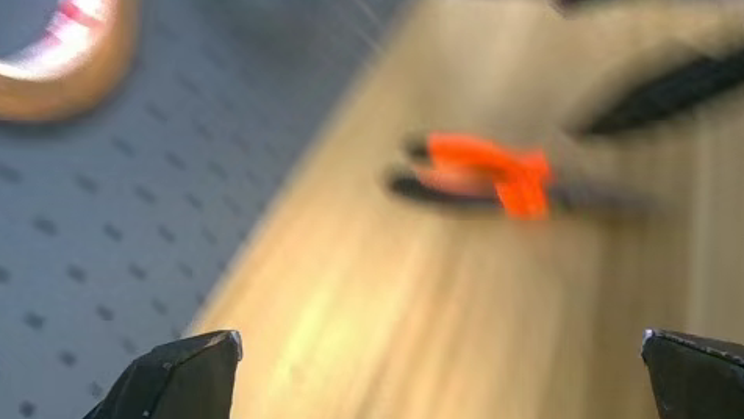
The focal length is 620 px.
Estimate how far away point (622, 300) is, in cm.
29.8
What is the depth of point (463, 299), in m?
0.307
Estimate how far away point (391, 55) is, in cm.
44.1
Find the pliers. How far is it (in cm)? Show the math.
Location: (457, 169)
Edge pixels: (410, 161), (656, 205)
Apparent size = √((656 − 410)² + (205 − 161)²) = 250 px
Physical size ≈ 14.0 cm
Distance = focal length × physical size ÷ apparent size = 620 × 14.0 ÷ 250 = 34.7 cm
